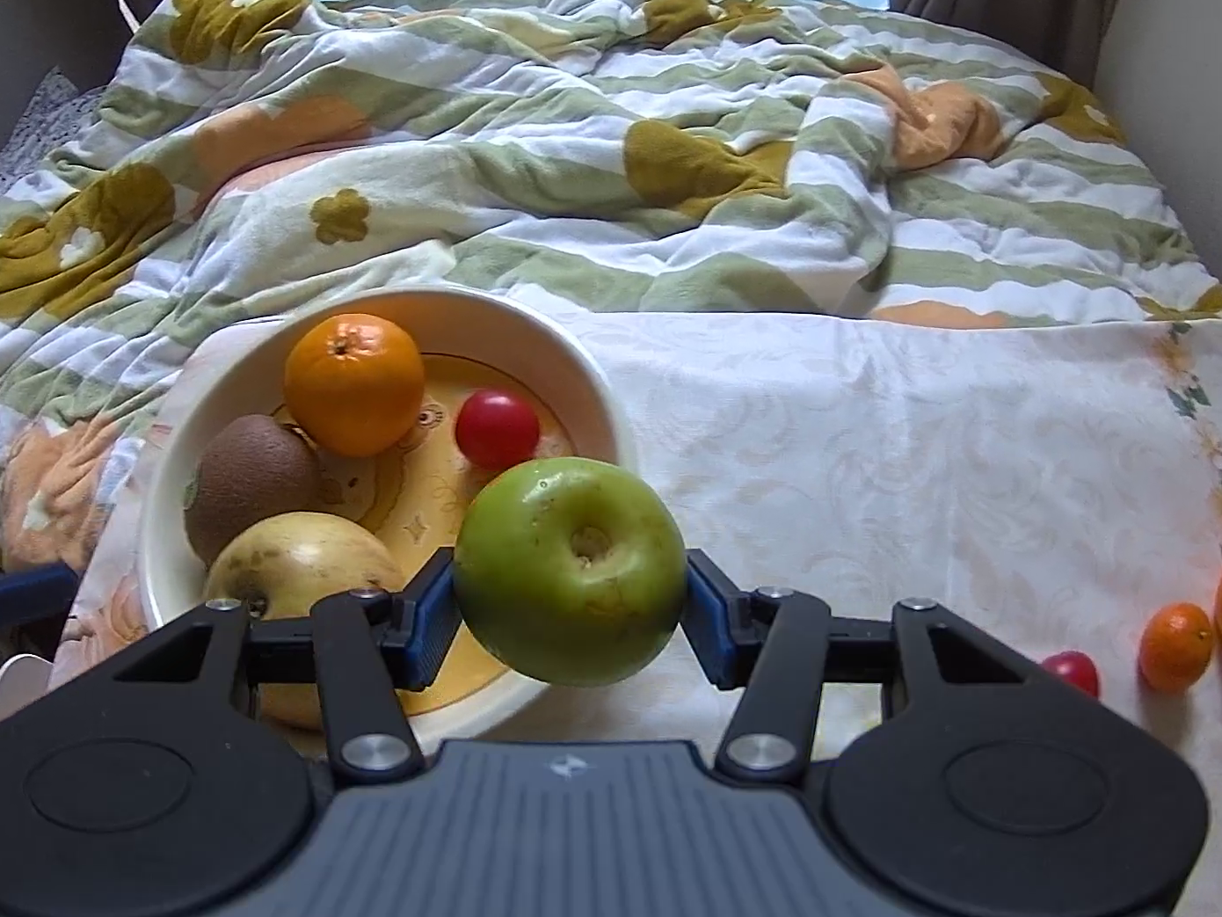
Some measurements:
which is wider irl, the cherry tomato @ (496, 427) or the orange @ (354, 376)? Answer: the orange
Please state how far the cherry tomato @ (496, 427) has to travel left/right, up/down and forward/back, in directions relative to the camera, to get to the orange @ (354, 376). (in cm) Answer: 5.2 centimeters to the left, then 1.8 centimeters up, then 0.3 centimeters back
